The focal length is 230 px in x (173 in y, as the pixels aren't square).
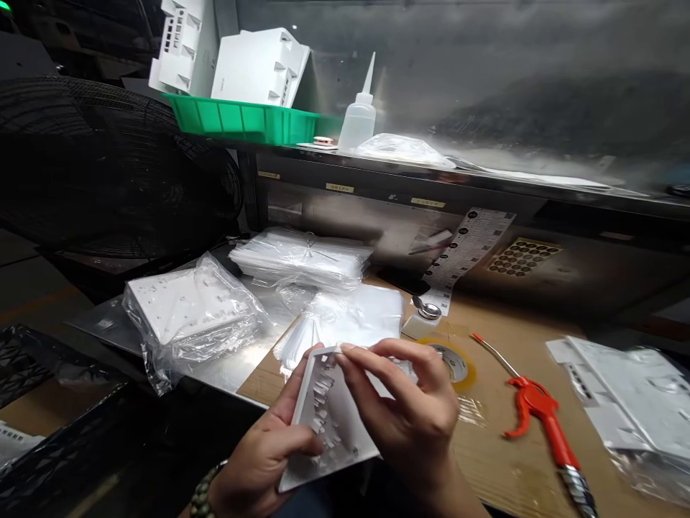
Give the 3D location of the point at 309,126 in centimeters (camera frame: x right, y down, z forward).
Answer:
(-7.6, -37.2, 47.9)

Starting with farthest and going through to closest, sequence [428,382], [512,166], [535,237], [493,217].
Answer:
[535,237] → [493,217] → [512,166] → [428,382]

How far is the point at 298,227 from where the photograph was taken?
703 millimetres

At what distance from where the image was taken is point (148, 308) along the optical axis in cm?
39.5

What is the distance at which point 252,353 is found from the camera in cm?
40.5

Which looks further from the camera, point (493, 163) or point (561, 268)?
point (561, 268)

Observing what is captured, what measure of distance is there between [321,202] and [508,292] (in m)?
0.74

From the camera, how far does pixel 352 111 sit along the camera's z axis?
43.1 cm

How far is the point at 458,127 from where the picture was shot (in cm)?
44.3

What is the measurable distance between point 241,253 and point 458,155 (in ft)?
1.85

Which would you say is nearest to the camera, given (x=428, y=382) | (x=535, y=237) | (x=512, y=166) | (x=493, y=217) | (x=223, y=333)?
(x=428, y=382)

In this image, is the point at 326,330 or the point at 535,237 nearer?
the point at 326,330

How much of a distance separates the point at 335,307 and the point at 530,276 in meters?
0.52

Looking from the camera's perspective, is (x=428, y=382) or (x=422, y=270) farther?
(x=422, y=270)

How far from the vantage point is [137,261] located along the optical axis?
0.97 meters

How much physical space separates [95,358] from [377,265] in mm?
728

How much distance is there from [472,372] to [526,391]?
0.11 meters

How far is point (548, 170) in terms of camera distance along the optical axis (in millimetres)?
445

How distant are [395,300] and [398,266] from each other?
14.7 centimetres

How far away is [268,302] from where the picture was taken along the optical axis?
52.6 cm

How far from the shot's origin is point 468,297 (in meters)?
0.62

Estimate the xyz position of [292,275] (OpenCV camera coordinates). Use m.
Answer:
(-0.135, 0.057, 0.568)

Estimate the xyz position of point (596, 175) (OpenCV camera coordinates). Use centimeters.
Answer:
(45.5, -20.0, 42.5)
